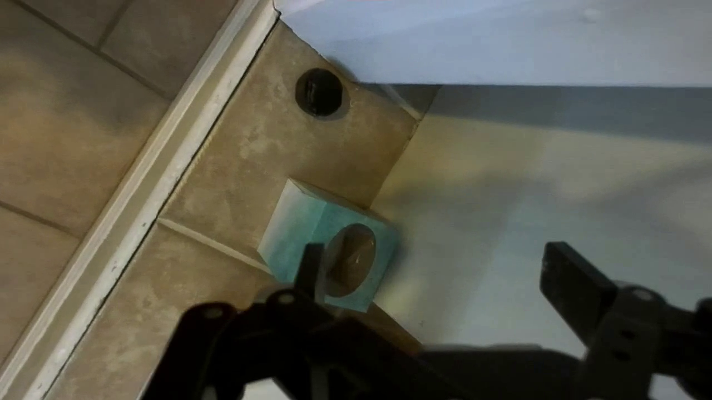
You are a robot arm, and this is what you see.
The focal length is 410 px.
**the depth at the teal tissue box at column 328, row 221? Use a full sentence.**
In camera coordinates, the teal tissue box at column 328, row 221 has a depth of 44.2 centimeters.

**Depth difference? the tiled floor at column 222, row 205 vs. the spot at pixel column 631, row 139. Use a full sentence.**
With the spot at pixel column 631, row 139 set to zero depth, the tiled floor at column 222, row 205 sits at 13.5 centimeters.

**Is the spot at pixel column 603, row 30 or the spot at pixel column 154, row 190 the nearer one? Use a full sentence.**
Between the spot at pixel column 603, row 30 and the spot at pixel column 154, row 190, the lens is nearest to the spot at pixel column 603, row 30.

**How far apart, point to point, are the spot at pixel column 631, row 139 and the spot at pixel column 542, row 36? Use a full sentence.**
Between the spot at pixel column 631, row 139 and the spot at pixel column 542, row 36, the distance is 19.8 centimeters.

**how far away is the spot at pixel column 542, row 36 from the camera in this shot
Use a full sentence.**
In this image, the depth of the spot at pixel column 542, row 36 is roughly 24.4 centimeters.

